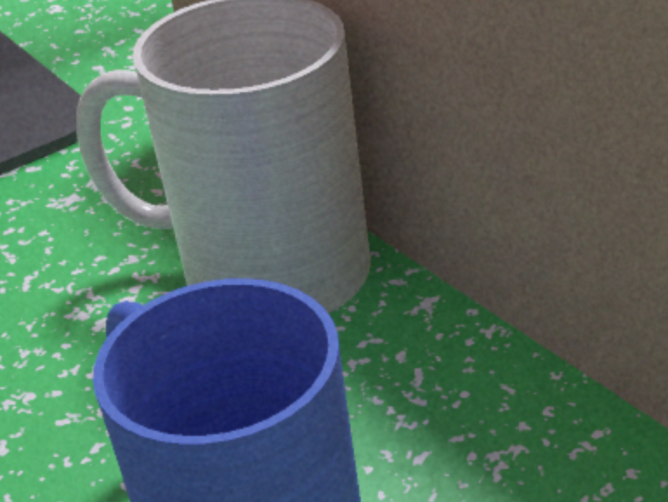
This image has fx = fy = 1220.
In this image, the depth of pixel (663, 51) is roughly 36.0 cm.
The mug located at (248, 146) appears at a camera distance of 45.8 cm.
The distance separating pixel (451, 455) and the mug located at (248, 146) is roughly 13.7 cm.
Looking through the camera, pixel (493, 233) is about 47.7 cm away.
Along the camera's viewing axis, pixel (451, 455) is 44.1 cm out.
